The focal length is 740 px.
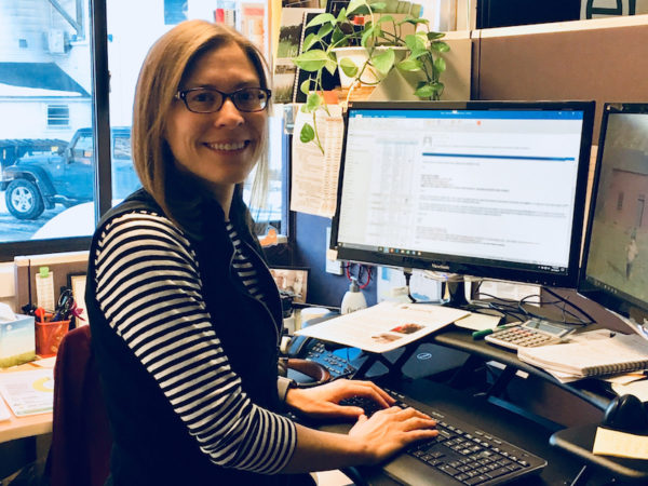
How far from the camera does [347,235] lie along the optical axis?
1602 millimetres

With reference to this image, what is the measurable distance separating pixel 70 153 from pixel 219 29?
1.72 m

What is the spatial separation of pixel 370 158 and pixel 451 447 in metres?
0.67

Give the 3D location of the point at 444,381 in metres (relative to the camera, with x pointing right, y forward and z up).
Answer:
(0.25, 1.52, -0.28)

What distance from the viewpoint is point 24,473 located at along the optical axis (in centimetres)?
207

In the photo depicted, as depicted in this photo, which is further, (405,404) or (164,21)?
(164,21)

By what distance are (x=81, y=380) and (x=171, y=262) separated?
2.03 ft

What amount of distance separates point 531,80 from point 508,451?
2.84 feet

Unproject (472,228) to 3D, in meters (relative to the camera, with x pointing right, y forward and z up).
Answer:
(0.29, 1.44, 0.03)

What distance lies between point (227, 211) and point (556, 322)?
0.66 metres

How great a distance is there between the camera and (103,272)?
101cm

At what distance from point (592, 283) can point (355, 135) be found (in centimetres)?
57

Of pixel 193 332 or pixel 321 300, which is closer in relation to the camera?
pixel 193 332

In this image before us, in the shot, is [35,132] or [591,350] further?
[35,132]

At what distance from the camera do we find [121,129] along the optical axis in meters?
2.67

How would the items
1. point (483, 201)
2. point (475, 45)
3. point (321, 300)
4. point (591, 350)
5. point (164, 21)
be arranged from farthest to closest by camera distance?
point (164, 21) > point (321, 300) > point (475, 45) > point (483, 201) > point (591, 350)

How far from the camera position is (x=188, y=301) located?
1000 mm

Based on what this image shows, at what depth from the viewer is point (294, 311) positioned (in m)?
2.12

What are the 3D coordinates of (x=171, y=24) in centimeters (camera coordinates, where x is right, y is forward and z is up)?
(-61, 299, 88)

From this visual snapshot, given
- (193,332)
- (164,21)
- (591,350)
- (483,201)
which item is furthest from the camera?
(164,21)

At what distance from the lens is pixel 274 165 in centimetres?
282

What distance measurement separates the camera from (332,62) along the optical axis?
1.74 meters

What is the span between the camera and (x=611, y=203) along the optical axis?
4.07ft
